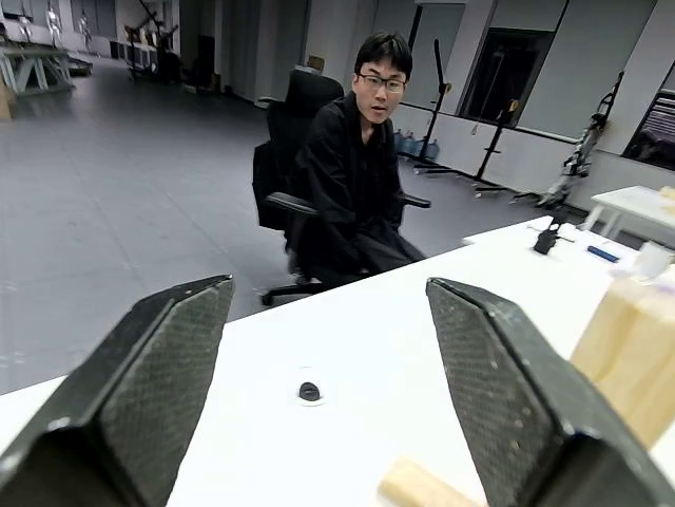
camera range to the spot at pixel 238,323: 42 centimetres
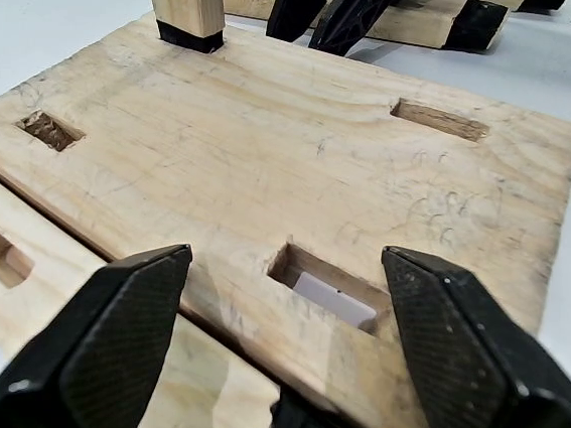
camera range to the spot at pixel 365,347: 8 centimetres
